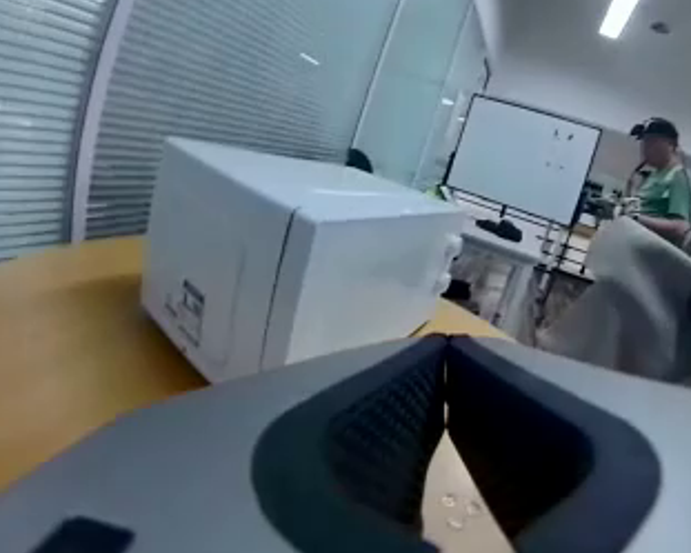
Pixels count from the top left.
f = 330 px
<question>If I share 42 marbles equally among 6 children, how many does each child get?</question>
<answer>Each child gets 7 marbles.</answer>
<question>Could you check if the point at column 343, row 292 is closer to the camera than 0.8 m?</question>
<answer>Yep</answer>
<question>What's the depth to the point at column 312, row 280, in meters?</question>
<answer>0.304 m</answer>
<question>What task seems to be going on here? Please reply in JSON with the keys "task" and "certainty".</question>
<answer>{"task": "a gripper is near a white microwave-like appliance on a table, possibly about to interact with it", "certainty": "low"}</answer>
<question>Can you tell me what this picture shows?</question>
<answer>A dark gripper is in front of a white box-shaped appliance on a wooden-coloured table, in a room with glass partitions, a whiteboard and a person in a green shirt and dark cap in the background.</answer>
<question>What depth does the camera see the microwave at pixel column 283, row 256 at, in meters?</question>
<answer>0.304 m</answer>
